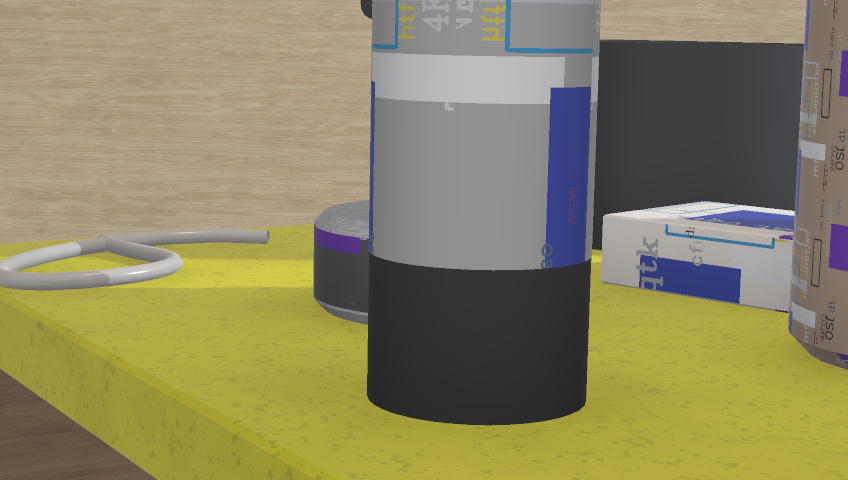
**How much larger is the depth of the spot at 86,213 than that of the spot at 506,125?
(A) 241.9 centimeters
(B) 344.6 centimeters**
(B) 344.6 centimeters

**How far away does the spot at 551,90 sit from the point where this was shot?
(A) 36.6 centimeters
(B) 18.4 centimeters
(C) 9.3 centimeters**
(A) 36.6 centimeters

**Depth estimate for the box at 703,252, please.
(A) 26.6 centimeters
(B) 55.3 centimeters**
(B) 55.3 centimeters

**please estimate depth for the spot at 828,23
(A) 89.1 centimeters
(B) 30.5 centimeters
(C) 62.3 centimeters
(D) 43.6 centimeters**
(D) 43.6 centimeters

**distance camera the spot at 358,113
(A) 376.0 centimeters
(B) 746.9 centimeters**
(A) 376.0 centimeters

